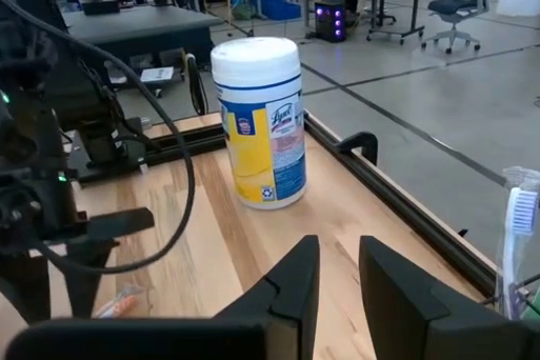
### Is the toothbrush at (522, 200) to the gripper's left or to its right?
The side of the gripper that the toothbrush at (522, 200) is on is the right.

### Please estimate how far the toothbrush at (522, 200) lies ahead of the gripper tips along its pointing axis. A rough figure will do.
The remaining forward travel before the fingers are even with the toothbrush at (522, 200) is 110 millimetres.

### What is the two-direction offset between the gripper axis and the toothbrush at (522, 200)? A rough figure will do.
In gripper coordinates, pointing the fingers straight at the toothbrush at (522, 200) calls for a shift of 131 millimetres right and 28 millimetres down.

